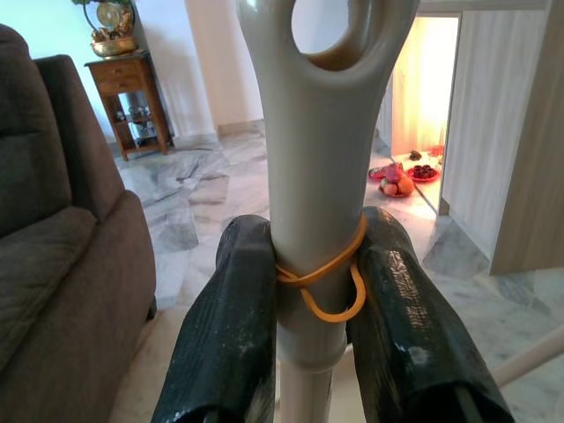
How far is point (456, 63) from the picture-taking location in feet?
4.022

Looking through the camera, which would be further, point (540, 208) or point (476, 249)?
point (476, 249)

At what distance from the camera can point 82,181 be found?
87.0 cm

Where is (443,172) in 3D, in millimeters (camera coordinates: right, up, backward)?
(629, 152, -1423)

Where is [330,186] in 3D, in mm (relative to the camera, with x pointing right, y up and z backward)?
(9, 5, -68)

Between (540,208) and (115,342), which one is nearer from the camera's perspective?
(115,342)

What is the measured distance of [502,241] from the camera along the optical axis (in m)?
1.100

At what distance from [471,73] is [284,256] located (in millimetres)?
1297

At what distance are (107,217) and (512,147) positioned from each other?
1.080 meters

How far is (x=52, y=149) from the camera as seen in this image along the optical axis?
82.4 cm

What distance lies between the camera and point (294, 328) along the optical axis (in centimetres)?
8.4

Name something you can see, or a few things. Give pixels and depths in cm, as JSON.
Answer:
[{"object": "beige broom handle", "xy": [307, 175], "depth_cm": 6.7}]

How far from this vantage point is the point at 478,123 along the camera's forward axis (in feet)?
3.688

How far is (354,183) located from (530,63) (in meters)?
1.048

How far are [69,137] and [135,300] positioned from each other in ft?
1.452

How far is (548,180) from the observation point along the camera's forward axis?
3.263 ft

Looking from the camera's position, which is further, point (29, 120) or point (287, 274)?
point (29, 120)

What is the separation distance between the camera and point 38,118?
31.92 inches
